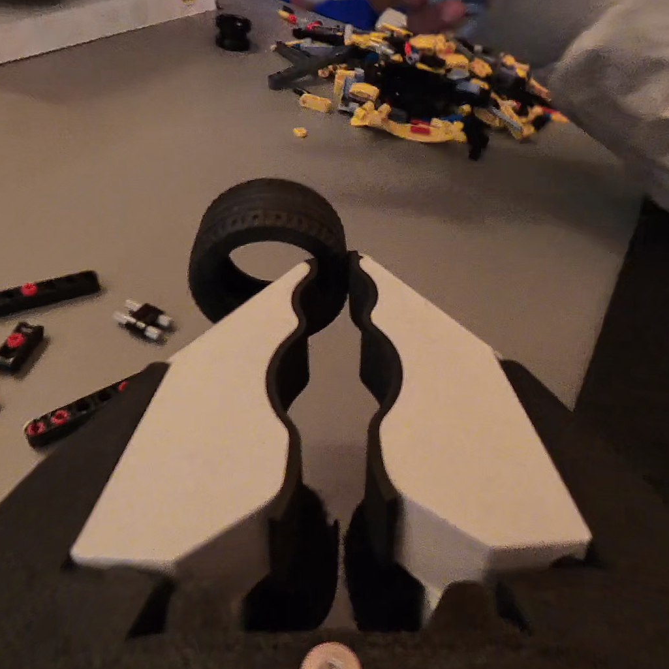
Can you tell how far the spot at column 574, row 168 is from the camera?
40.9 cm
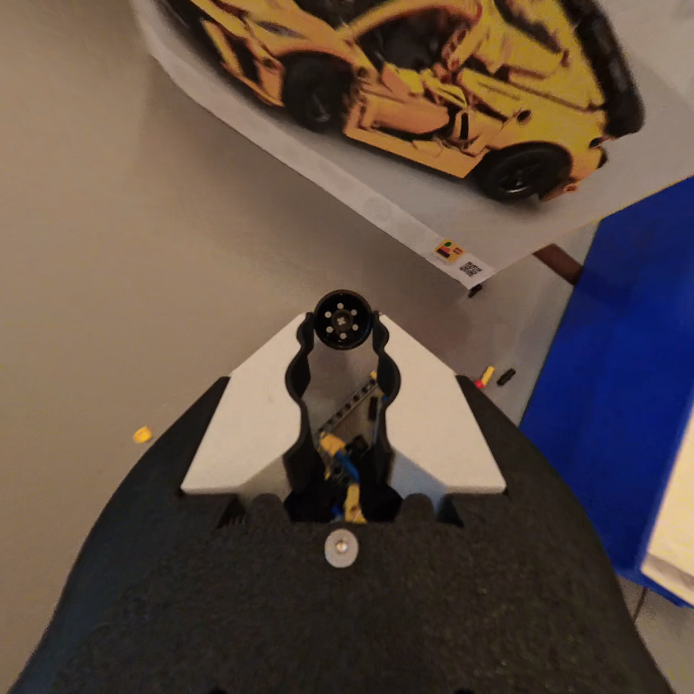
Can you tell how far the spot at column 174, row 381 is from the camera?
18.5 cm
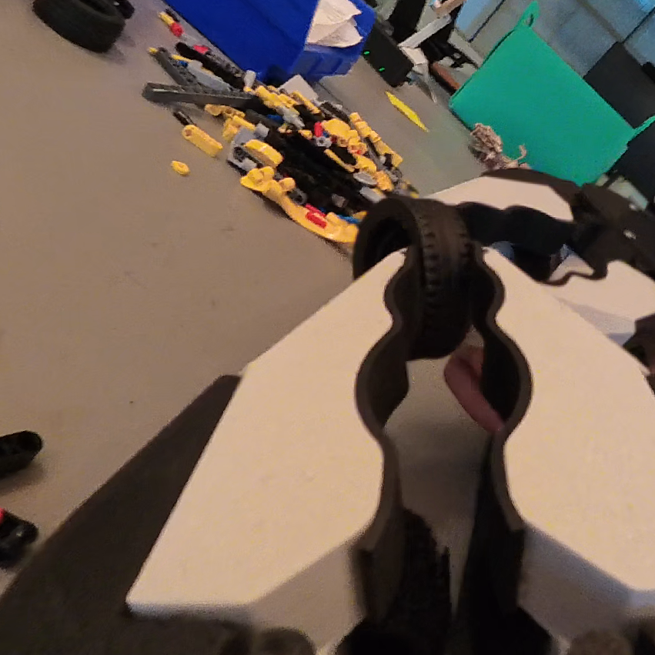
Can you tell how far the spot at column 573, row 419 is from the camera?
8.1 cm
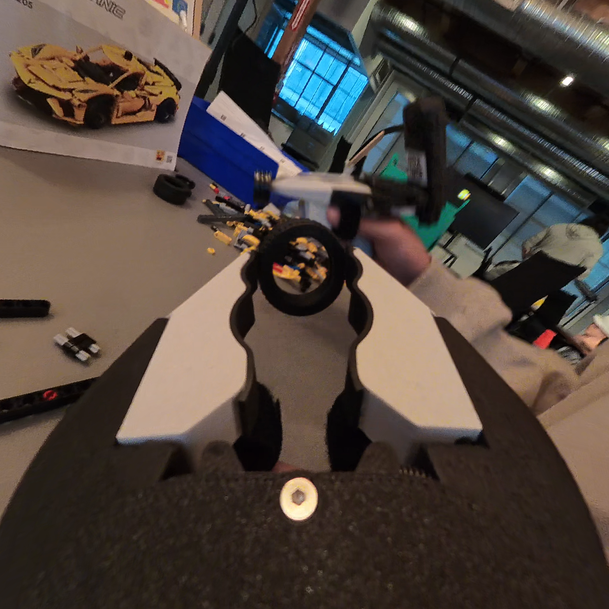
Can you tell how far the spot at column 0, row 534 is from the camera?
5.5 cm
